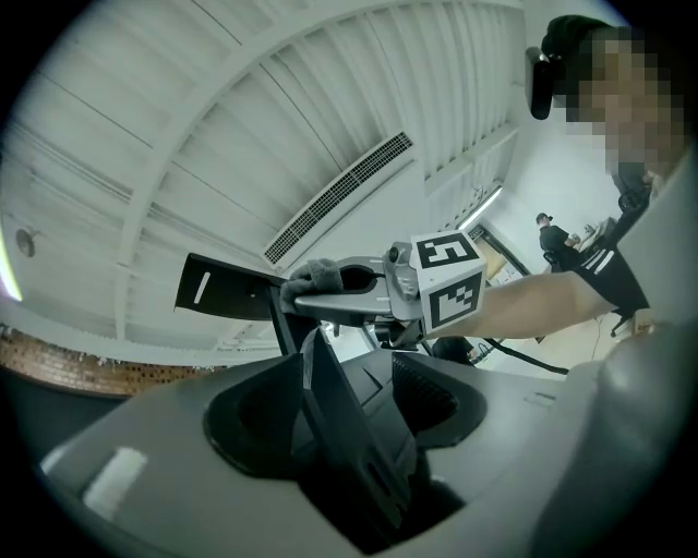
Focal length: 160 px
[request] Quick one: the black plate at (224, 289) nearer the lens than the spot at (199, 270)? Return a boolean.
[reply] False
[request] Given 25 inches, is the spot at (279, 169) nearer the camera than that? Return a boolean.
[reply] False
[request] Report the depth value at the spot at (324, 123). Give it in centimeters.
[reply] 86.8
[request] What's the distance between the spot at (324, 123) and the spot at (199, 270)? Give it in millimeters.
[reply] 1247
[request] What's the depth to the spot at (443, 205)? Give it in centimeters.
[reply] 236.7
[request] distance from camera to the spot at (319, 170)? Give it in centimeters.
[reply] 112.2
